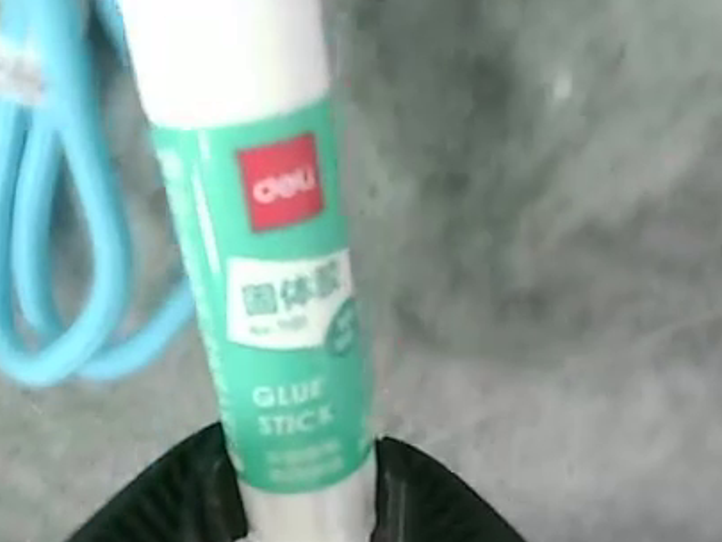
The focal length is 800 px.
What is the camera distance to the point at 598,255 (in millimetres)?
127

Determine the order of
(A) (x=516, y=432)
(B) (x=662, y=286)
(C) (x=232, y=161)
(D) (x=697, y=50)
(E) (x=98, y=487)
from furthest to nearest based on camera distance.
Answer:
(E) (x=98, y=487), (A) (x=516, y=432), (B) (x=662, y=286), (D) (x=697, y=50), (C) (x=232, y=161)

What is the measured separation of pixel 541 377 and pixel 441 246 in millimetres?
32

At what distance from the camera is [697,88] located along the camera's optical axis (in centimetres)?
11.0

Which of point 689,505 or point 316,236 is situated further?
point 689,505

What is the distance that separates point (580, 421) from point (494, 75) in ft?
0.224

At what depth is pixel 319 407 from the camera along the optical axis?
10.4 centimetres

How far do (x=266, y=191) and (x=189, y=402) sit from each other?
0.087 meters

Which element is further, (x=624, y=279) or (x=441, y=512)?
(x=624, y=279)

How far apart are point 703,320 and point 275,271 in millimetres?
75

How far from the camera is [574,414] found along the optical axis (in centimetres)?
14.7

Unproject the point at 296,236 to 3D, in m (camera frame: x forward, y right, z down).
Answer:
(0.092, -0.007, -0.004)

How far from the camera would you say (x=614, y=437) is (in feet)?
0.487

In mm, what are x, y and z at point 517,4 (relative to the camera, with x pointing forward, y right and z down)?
(108, 20, -35)

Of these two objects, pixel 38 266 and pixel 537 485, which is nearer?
pixel 38 266

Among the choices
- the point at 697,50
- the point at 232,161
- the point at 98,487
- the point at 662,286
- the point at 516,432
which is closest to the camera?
the point at 232,161

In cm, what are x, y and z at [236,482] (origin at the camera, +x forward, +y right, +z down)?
(11.5, -1.8, 3.1)

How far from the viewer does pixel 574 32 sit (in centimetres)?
10.9

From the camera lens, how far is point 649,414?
0.471 feet

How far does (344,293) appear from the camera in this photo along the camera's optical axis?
10.0 cm

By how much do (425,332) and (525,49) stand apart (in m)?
0.052

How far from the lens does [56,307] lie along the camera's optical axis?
0.143 meters
